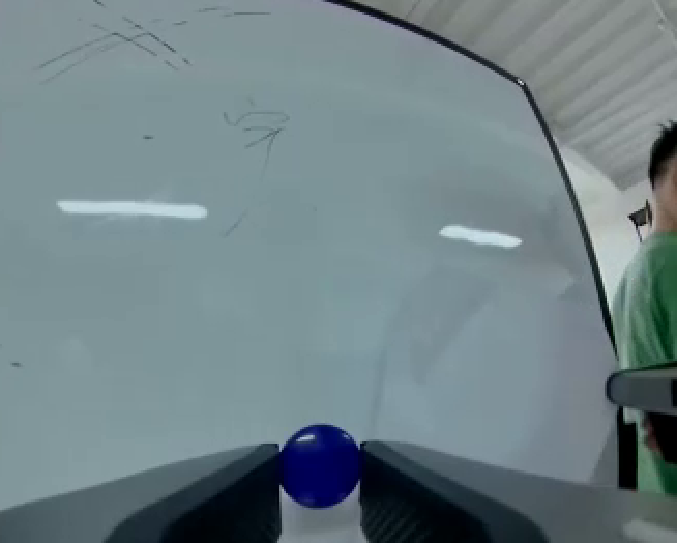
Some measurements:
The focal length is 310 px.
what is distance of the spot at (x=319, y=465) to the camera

94 mm

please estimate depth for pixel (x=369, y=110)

275 mm

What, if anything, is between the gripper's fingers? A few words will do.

a shiny dark blue ball

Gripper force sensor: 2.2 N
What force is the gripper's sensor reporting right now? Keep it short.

2.2 N

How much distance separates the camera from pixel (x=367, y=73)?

294 mm

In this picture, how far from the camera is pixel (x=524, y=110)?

425 mm

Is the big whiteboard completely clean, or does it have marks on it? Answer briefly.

it has some dark marks

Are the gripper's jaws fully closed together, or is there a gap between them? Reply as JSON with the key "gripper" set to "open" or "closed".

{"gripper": "open"}

